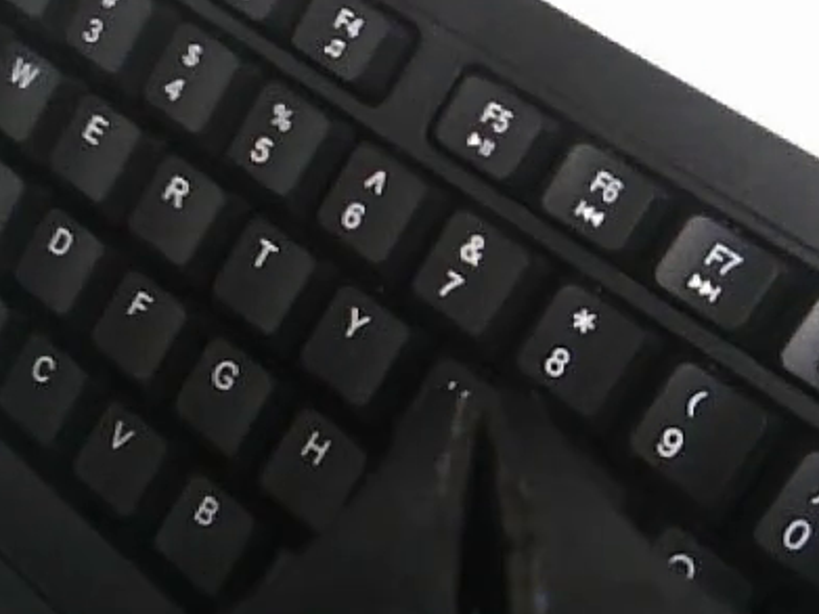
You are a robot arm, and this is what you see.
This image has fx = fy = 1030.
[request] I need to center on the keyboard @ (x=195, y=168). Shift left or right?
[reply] Left
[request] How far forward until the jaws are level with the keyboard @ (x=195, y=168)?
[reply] About 61 mm
